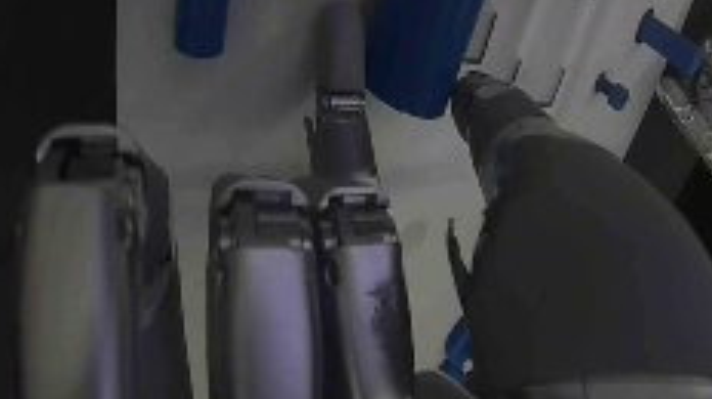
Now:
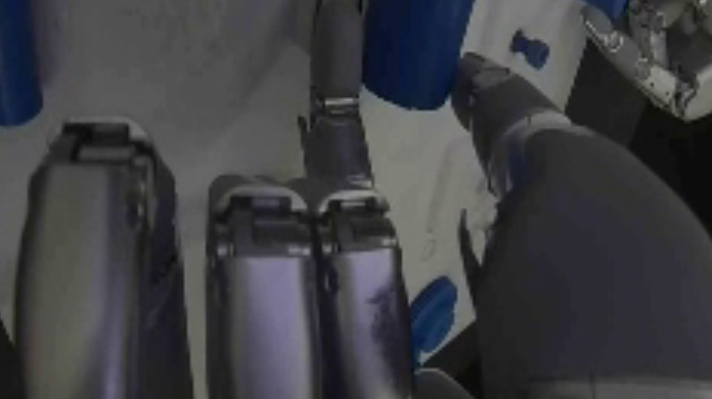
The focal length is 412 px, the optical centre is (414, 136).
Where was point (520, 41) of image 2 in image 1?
[602, 83]
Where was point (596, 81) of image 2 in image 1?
[650, 131]
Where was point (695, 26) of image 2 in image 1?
out of view
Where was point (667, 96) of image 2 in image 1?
out of view
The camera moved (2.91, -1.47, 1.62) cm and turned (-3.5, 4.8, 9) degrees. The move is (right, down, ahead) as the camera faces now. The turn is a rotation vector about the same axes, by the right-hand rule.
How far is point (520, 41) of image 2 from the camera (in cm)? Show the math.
Match in image 1: (602, 83)
Lens distortion: too large to triangulate
Depth by eye ≈ 22.3 cm
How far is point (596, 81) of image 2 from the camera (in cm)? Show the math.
Match in image 1: (650, 131)
Lens distortion: too large to triangulate
Depth by eye ≈ 37.5 cm
